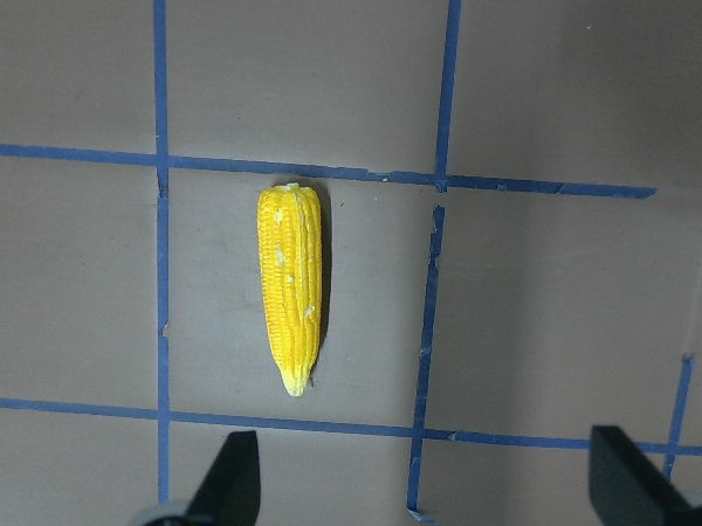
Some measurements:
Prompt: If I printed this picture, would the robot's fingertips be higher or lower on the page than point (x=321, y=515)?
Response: Higher.

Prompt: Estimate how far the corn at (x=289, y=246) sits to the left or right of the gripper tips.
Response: Left: 0.082 metres.

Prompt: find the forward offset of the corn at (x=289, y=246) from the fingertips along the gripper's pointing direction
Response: ~0.270 metres.

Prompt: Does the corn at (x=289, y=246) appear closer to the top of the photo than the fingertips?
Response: Yes.

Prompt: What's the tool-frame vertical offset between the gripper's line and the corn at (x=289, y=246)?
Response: Up: 0.030 metres.

